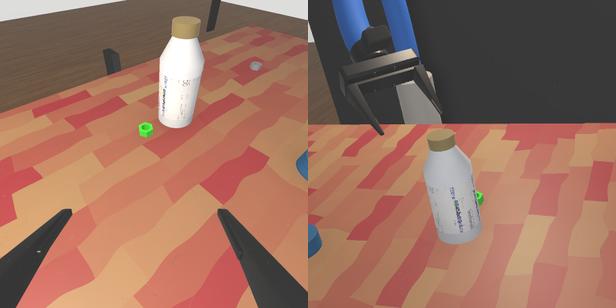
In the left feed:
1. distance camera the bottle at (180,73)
Depth: 20.5 cm.
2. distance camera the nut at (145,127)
Depth: 26.5 cm.
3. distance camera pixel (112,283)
Depth: 14.9 cm.
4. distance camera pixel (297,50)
Depth: 45.3 cm.
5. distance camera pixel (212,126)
Depth: 27.2 cm.
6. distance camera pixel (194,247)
Depth: 16.7 cm.
